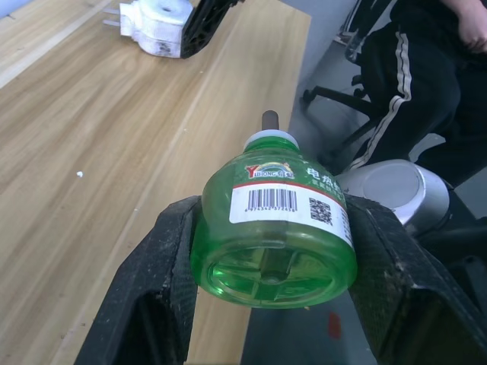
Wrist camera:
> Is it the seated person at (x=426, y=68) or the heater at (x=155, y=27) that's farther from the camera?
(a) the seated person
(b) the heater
a
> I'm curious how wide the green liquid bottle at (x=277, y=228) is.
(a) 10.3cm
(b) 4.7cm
b
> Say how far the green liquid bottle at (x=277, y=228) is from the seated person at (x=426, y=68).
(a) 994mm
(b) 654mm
a
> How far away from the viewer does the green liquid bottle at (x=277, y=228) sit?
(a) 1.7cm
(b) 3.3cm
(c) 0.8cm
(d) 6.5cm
d
